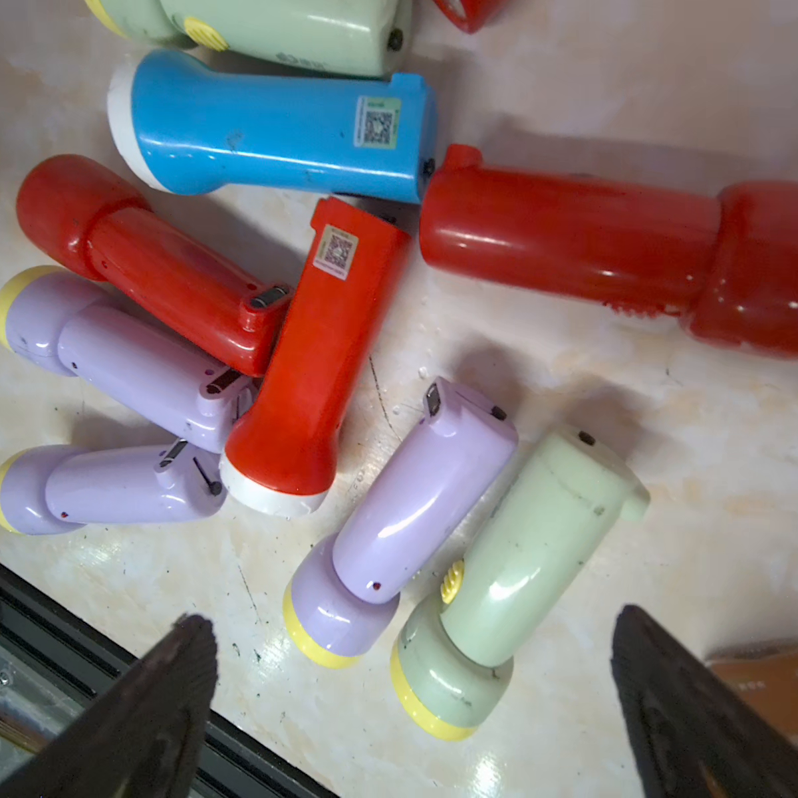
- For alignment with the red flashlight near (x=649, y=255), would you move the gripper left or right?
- Right
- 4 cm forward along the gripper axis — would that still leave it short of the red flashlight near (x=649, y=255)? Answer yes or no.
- Yes
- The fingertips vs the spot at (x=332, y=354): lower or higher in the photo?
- Lower
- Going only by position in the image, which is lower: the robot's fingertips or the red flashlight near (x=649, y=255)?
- The robot's fingertips
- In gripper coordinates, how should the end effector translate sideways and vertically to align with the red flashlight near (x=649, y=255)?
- Right 6.7 cm, up 6.1 cm
